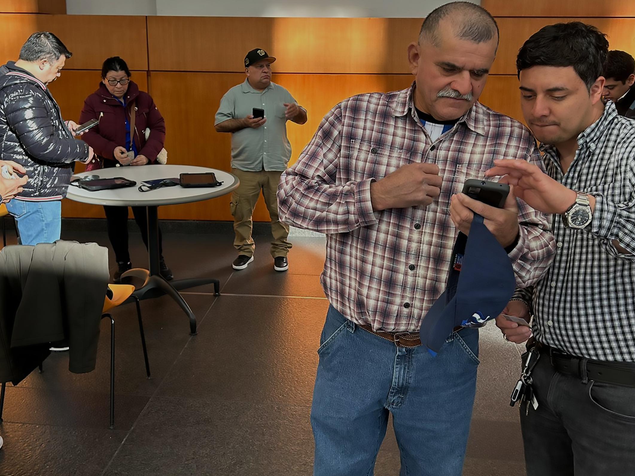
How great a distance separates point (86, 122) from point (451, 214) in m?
3.99

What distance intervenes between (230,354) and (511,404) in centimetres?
223

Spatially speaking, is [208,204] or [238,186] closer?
[238,186]

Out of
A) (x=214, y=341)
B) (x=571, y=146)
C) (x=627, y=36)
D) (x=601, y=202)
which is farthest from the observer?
(x=627, y=36)

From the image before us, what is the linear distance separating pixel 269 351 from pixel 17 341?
1569 mm

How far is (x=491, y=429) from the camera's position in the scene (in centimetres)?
302

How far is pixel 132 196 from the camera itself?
146 inches

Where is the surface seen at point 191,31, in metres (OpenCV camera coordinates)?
(-1.26, -2.05, 6.17)

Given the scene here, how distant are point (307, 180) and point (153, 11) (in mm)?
5699

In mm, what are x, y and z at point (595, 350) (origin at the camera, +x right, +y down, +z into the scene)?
(673, 274, 1554)

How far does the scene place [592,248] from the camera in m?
1.55

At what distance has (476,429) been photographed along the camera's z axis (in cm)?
302

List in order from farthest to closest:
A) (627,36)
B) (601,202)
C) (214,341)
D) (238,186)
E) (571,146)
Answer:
(627,36) > (238,186) > (214,341) > (571,146) > (601,202)

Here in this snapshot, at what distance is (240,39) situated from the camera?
616cm

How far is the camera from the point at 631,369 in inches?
60.0

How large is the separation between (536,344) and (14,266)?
212 cm

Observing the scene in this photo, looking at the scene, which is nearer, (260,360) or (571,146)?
(571,146)

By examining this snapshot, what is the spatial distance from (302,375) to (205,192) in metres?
1.30

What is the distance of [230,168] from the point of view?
20.8 ft

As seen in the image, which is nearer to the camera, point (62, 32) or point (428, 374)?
point (428, 374)

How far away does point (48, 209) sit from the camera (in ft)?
11.2

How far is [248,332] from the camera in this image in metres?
4.08

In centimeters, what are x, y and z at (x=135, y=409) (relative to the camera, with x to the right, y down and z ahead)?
(-91, 86, 310)
